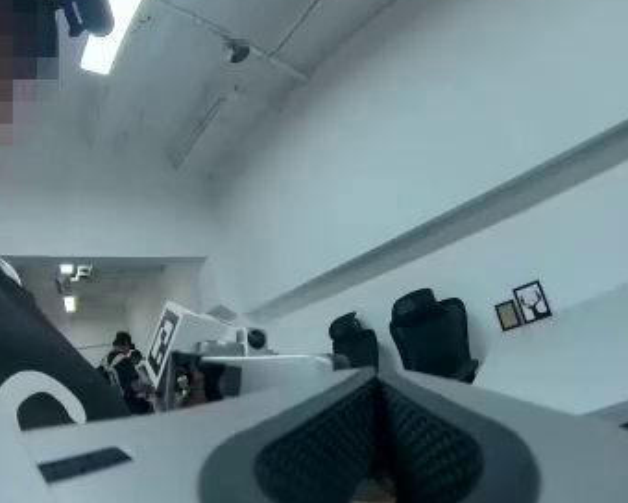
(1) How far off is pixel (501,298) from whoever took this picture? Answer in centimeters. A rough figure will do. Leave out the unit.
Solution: 119
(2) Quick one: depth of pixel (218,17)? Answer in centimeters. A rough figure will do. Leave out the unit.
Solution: 144
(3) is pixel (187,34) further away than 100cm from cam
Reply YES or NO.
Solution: YES
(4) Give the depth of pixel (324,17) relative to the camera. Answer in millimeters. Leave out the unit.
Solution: 1492
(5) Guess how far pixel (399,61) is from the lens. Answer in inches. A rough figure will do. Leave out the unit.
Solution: 55
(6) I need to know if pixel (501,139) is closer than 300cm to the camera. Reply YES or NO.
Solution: YES
